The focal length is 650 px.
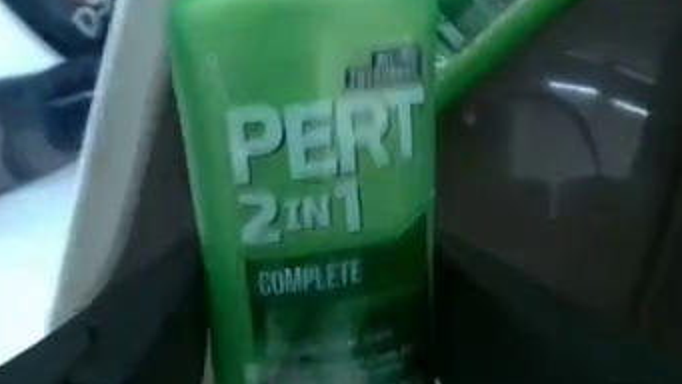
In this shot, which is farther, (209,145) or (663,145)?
(663,145)

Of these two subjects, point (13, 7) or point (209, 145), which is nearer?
point (209, 145)

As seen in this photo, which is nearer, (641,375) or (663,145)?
(641,375)

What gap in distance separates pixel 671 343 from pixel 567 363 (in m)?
0.14

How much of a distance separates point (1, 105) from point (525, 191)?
0.540ft

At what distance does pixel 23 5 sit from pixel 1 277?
3.67 inches

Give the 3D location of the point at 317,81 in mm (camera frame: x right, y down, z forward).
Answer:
(-3, -13, 77)

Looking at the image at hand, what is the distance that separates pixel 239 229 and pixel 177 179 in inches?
3.75

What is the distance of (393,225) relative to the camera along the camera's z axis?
0.09m

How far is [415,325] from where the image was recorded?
0.09 m

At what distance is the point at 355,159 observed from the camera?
0.265ft

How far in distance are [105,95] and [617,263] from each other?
0.15 m

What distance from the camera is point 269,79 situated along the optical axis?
3.02 inches

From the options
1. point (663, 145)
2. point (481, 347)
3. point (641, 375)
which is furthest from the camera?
point (663, 145)

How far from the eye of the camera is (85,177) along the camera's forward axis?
0.13m

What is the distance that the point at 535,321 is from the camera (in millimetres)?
76

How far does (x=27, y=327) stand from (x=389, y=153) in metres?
0.15

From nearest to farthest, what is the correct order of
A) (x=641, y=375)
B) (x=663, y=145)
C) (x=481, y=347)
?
(x=641, y=375)
(x=481, y=347)
(x=663, y=145)

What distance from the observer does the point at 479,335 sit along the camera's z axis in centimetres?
8.6

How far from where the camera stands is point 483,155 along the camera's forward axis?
19.8 cm

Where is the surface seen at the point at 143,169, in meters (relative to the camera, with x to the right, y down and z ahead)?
(-0.048, -0.006, 0.152)

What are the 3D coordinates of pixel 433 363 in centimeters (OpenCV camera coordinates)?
(1.3, 2.4, 9.8)

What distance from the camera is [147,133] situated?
0.15m
